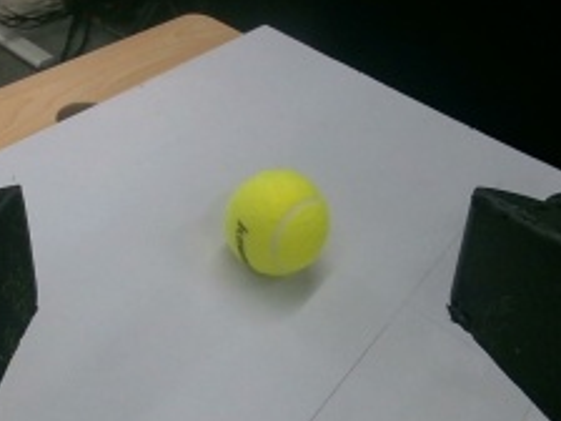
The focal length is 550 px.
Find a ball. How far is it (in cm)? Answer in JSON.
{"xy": [276, 224], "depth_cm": 32.0}
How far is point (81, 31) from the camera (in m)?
1.946
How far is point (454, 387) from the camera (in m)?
0.324
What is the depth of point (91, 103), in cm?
50.8
